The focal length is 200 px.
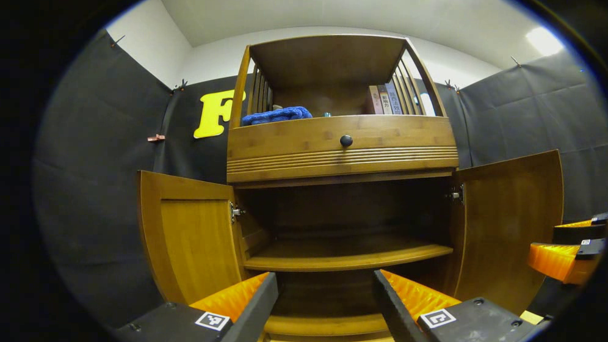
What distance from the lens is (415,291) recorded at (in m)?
0.09

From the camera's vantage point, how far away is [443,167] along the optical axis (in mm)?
371

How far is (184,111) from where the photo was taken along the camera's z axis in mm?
976

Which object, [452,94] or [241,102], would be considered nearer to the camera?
[241,102]

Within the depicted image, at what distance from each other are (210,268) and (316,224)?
1.718 feet

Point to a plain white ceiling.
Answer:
[322, 4]

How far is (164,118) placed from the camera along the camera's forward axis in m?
0.95

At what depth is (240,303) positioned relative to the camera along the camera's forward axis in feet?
0.29

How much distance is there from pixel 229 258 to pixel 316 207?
0.45 meters

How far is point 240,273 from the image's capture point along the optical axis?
1.331 ft

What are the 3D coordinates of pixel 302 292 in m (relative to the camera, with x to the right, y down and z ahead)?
(-0.021, 0.625, 0.728)

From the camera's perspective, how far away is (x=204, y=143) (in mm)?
937

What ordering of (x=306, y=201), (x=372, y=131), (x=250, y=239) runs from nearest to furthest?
(x=372, y=131), (x=250, y=239), (x=306, y=201)

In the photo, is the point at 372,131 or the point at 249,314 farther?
the point at 372,131

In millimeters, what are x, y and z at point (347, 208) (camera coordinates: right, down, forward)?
(173, 170, 750)

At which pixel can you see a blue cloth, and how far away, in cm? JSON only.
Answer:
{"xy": [276, 115], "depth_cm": 51.8}

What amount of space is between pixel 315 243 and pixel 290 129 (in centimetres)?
44.3

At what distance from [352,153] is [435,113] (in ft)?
0.99

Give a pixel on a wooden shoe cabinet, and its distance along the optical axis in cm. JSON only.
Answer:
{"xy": [342, 151], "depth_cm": 42.2}

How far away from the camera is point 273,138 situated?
45.3 cm
